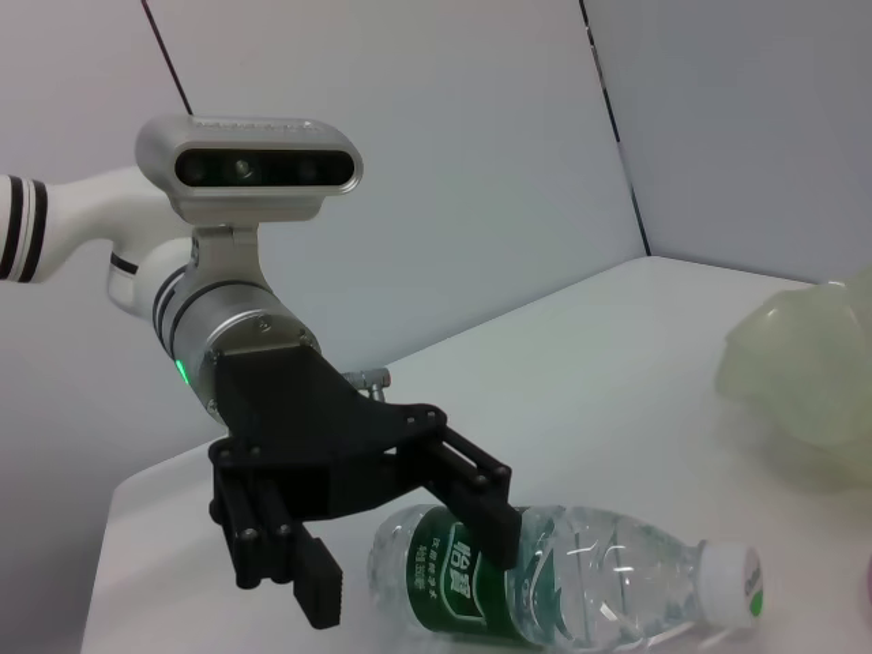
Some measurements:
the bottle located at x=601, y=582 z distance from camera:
34 centimeters
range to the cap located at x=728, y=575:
32 centimeters
